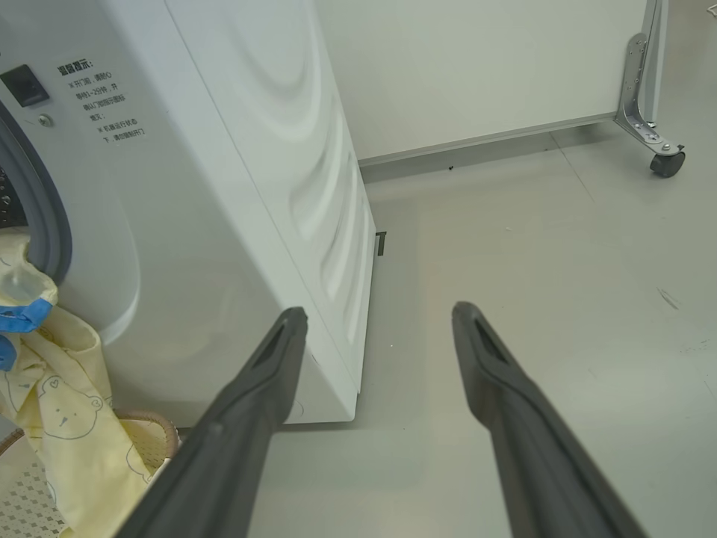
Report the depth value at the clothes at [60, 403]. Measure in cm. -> 39.1 cm.
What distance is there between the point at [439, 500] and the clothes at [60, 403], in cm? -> 42.1 cm.
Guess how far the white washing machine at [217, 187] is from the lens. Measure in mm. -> 258 mm.
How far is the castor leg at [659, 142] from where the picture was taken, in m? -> 0.706 m.
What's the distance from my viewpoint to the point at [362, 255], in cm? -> 64.3 cm.
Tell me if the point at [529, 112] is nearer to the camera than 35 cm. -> No.
